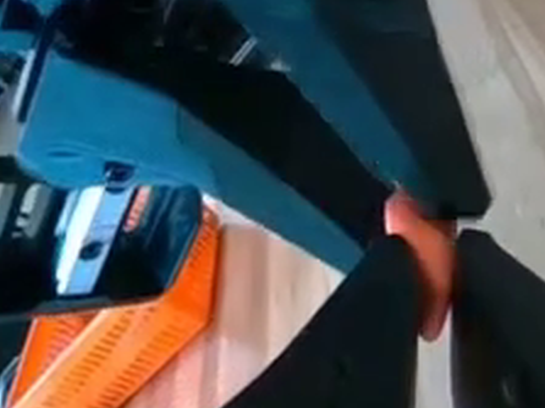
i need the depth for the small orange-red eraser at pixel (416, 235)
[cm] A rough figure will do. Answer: 10 cm.
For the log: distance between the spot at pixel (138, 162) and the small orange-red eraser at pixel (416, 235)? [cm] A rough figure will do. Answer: 9 cm.
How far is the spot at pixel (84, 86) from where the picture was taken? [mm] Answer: 168 mm.
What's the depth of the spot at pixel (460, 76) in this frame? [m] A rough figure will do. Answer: 0.36 m.
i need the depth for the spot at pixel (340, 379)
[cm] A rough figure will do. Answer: 7 cm.
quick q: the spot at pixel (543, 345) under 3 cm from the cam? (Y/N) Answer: N.
